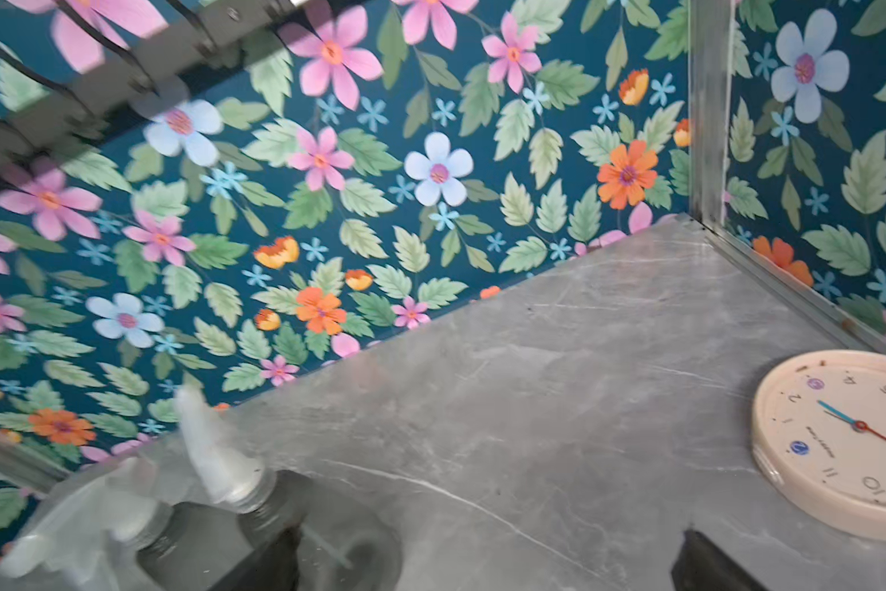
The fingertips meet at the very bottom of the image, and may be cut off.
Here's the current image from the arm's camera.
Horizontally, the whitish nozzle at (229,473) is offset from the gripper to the left.
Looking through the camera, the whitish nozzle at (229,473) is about 9.7 inches away.
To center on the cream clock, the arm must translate right.
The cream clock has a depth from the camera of 9.8 inches.
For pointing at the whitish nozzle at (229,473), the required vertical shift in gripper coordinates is down.
